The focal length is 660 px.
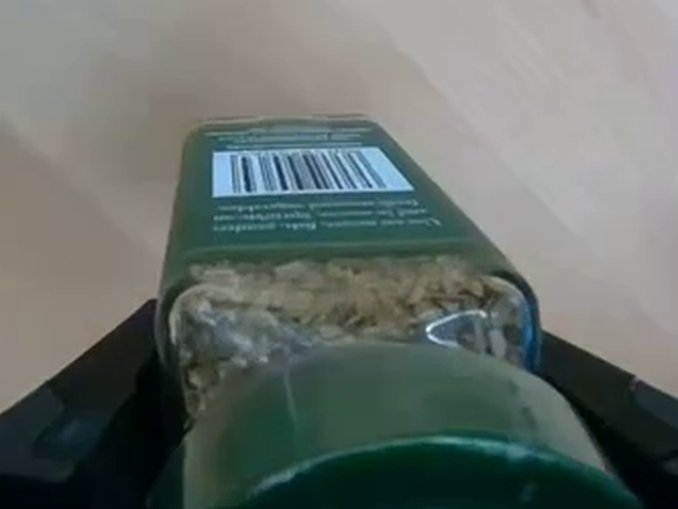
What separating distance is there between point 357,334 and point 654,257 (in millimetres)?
186

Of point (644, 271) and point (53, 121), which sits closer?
point (53, 121)

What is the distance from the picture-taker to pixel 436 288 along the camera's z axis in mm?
78

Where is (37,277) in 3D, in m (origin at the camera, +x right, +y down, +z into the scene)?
(-0.093, 0.007, 0.194)

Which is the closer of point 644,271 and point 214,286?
point 214,286

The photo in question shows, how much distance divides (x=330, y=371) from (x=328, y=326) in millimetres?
11

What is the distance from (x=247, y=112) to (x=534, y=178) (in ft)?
0.301

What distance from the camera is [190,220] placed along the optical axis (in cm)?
8.9

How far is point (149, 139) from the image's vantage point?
0.188 metres

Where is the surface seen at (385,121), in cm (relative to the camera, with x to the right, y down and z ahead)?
(1.3, -4.0, 20.0)

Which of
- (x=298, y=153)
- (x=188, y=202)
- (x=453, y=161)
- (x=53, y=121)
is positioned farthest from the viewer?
(x=453, y=161)

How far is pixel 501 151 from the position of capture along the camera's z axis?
0.689 feet

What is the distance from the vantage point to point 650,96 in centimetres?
21.3

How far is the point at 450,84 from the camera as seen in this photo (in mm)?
200

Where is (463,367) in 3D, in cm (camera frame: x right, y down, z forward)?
(1.2, 1.1, 6.6)

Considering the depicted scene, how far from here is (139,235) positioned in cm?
19.6

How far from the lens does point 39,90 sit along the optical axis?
0.582 feet

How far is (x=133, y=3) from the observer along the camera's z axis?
6.90 inches

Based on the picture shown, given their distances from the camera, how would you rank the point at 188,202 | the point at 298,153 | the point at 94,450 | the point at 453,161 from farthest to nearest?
the point at 453,161 > the point at 298,153 > the point at 188,202 > the point at 94,450

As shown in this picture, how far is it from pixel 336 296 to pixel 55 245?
0.145m

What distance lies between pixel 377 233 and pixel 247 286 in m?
0.019

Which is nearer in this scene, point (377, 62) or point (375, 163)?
point (375, 163)

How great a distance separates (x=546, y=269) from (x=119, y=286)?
13.7 cm
